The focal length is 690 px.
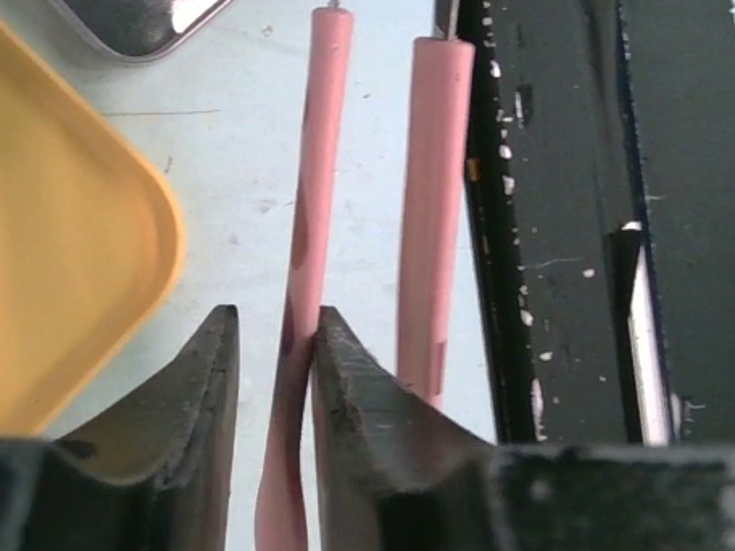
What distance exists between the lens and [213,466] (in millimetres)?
95

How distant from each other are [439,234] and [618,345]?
20.5cm

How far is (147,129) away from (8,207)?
55 mm

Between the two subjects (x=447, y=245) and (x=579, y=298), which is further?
(x=579, y=298)

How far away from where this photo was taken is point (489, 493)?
0.04 m

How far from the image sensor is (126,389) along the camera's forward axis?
0.786ft

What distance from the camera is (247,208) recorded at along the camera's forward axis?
253 millimetres

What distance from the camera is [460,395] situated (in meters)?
0.28

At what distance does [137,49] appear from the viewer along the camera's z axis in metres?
0.24

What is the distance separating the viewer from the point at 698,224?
12.27 inches

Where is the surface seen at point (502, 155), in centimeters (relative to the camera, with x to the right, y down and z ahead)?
(5.3, -4.9, 28.6)

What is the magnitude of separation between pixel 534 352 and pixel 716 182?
0.11m

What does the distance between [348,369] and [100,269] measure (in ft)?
0.51

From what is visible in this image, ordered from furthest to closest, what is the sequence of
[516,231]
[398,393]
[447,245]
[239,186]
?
[516,231] → [239,186] → [447,245] → [398,393]

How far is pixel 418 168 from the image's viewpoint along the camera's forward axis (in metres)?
0.12

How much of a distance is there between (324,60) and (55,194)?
154 mm

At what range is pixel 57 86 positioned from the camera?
8.59 inches

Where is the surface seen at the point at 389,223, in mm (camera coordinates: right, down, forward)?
(8, -21, 272)

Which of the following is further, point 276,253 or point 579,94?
point 579,94

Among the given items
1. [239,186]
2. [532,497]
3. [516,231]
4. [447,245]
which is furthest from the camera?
[516,231]

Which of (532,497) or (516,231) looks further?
(516,231)

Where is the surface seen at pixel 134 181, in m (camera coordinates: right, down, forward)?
(-0.082, -0.033, 0.234)

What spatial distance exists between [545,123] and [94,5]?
0.597 feet
